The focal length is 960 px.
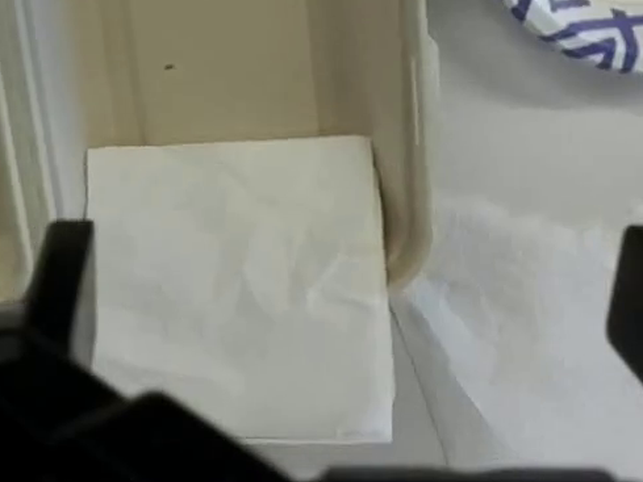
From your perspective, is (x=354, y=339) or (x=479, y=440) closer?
(x=354, y=339)

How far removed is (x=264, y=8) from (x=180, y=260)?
0.11 metres

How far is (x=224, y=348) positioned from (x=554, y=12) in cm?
18.5

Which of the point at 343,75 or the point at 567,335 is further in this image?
the point at 567,335

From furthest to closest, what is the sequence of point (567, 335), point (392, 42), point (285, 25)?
1. point (567, 335)
2. point (285, 25)
3. point (392, 42)

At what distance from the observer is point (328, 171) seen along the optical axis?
407mm

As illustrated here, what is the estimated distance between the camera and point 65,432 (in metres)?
0.09

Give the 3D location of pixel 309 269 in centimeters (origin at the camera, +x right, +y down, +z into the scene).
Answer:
(-0.6, 1.1, 39.8)

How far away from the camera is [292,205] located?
0.41m

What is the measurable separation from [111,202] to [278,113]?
0.08 meters

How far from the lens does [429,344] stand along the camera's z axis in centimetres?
45.6

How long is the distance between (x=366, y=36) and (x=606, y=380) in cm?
19.0

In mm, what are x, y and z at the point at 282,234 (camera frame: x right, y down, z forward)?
(-17, -3, 402)

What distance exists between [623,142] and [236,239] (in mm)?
169

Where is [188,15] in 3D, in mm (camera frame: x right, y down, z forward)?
(-57, -97, 405)

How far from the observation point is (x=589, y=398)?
46.1 cm

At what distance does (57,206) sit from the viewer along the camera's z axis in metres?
0.39

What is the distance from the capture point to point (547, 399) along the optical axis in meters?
0.46

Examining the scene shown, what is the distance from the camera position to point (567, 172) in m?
0.43

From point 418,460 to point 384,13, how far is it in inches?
8.34

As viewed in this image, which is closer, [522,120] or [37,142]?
[37,142]

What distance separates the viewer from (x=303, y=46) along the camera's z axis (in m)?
0.41

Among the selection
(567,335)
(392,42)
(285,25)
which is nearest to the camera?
(392,42)
